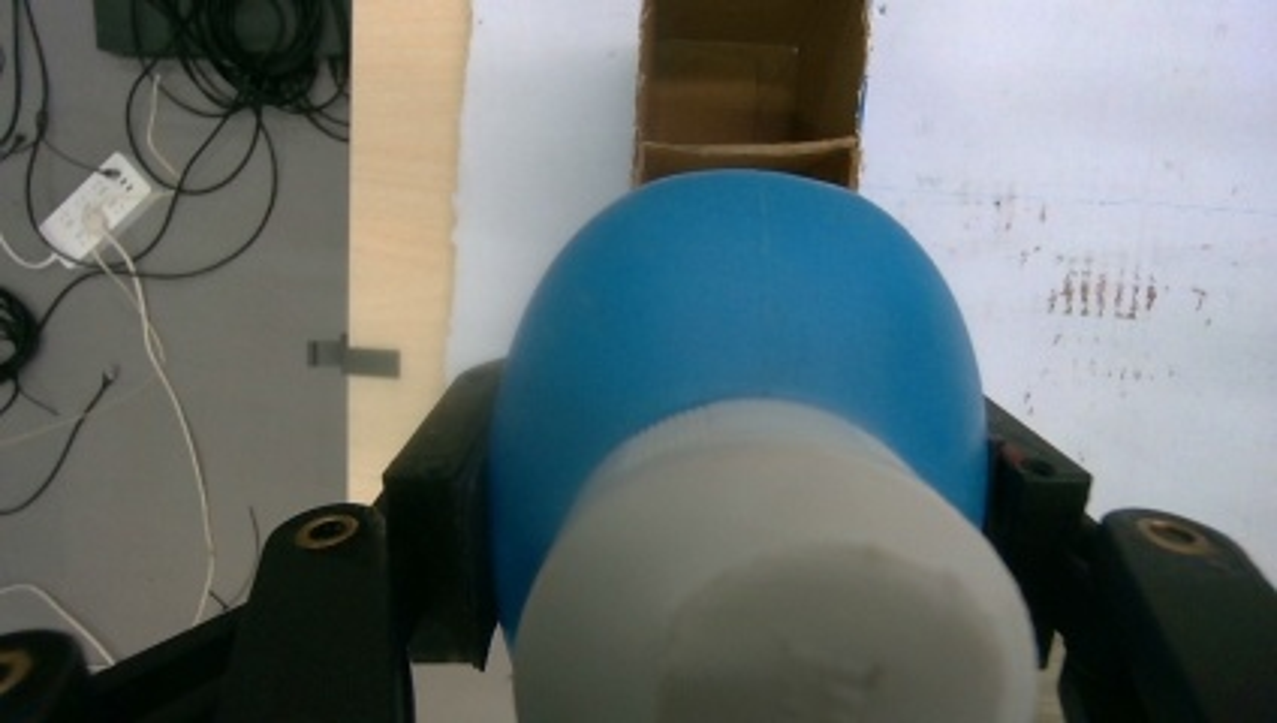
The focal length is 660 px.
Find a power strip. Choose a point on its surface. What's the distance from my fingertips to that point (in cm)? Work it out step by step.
Where the fingertips would meet: at (694, 406), depth ≈ 11.4 cm
Power strip: at (91, 227), depth ≈ 121.2 cm
Ahead = object depth - fingertip depth = 121.2 - 11.4 = 109.8 cm
Right of the fingertips ≈ -103.3 cm
Down from the fingertips ≈ -26.1 cm
Total distance = sqrt(ahead^2 + right^2 + down^2) = sqrt(109.8^2 + (-103.3)^2 + (-26.1)^2) = 153.0 cm
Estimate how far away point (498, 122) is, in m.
0.47
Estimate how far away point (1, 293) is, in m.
1.24
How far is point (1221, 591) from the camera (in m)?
0.06
